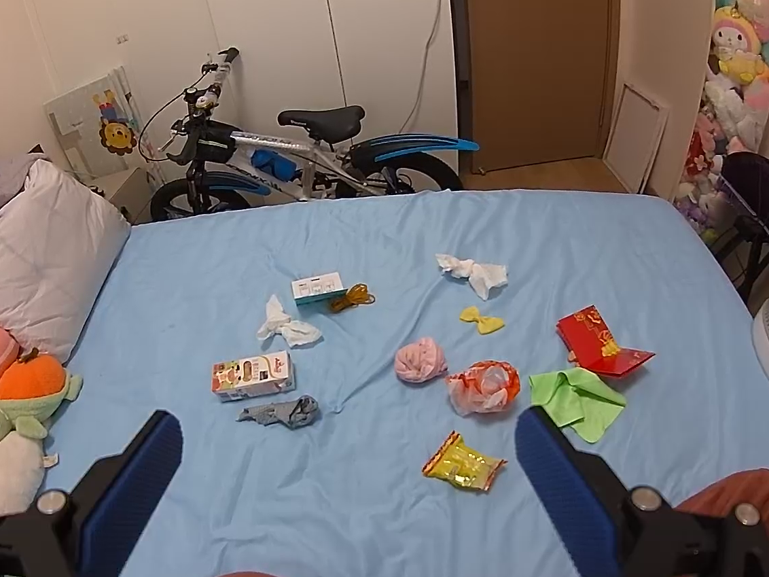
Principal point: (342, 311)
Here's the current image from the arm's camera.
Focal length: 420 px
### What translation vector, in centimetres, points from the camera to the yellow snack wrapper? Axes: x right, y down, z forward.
(13.7, 19.5, 45.6)

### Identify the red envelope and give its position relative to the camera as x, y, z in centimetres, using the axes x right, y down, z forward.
(38.8, 7.4, 55.2)

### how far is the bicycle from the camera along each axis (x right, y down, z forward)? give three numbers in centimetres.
(-17.7, -44.8, 125.7)

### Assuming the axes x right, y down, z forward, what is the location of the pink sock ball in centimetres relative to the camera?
(9.7, 8.6, 55.8)

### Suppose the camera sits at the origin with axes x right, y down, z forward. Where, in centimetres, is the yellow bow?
(21.1, 3.5, 62.6)

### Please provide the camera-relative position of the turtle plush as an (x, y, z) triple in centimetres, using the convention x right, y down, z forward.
(-55.1, 17.6, 54.2)

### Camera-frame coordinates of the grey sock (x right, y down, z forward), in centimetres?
(-8.7, 15.4, 54.2)

